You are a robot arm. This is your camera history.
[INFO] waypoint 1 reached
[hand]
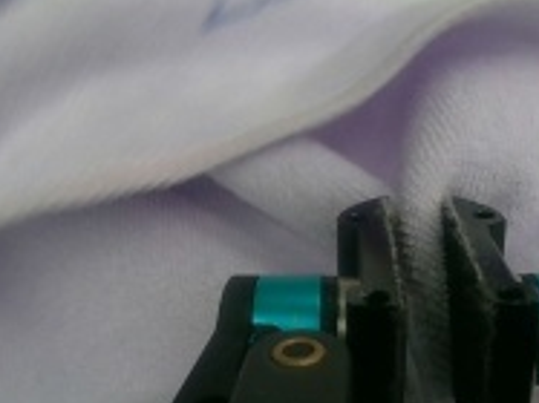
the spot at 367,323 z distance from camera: 3.1in
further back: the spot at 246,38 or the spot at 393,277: the spot at 246,38
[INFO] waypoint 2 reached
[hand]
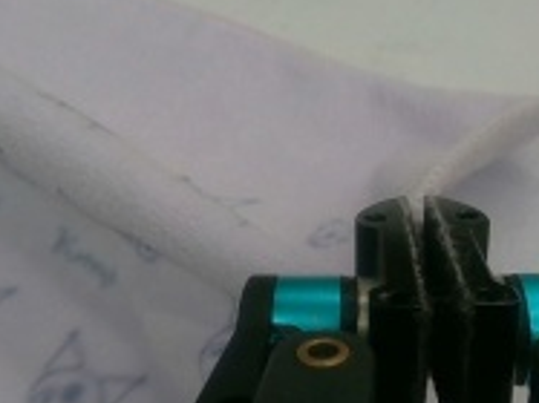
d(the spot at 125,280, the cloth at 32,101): 2.1in
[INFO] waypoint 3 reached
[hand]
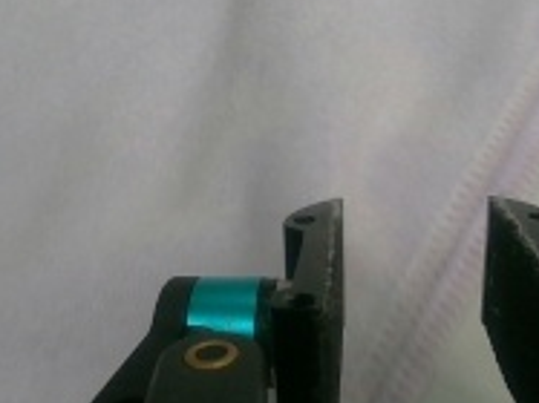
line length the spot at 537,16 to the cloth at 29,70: 5.7in
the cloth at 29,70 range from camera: 7.6in
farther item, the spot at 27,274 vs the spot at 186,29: the spot at 186,29
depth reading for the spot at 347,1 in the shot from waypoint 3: 7.4in
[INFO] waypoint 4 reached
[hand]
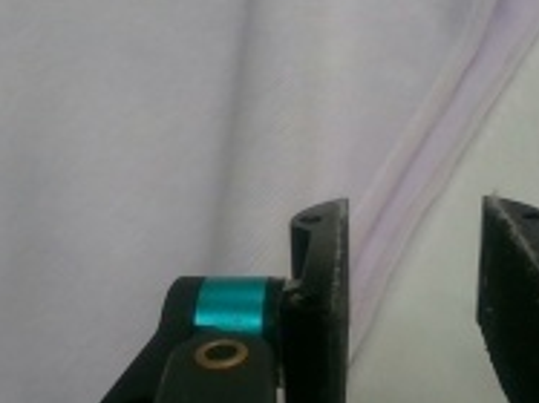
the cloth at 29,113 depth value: 9.0in
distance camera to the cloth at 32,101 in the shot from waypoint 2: 6.9in
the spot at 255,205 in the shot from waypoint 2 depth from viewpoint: 7.5in
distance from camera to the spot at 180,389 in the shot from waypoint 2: 6.1in
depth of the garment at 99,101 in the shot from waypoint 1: 5.4in
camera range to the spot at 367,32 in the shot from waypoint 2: 10.0in
